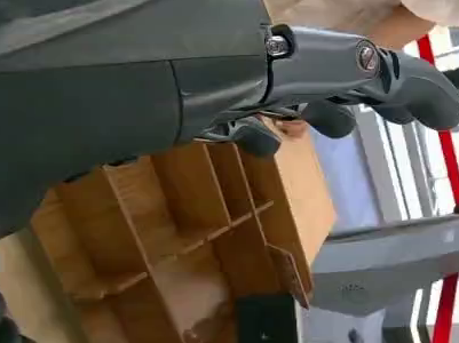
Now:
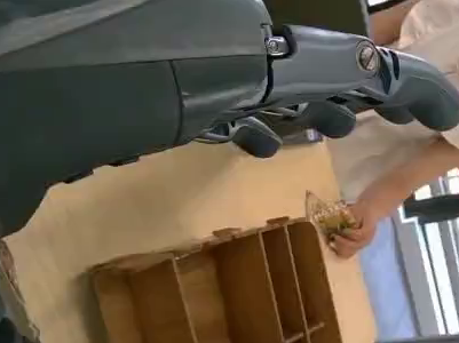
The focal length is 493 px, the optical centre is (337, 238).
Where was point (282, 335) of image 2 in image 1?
[229, 219]
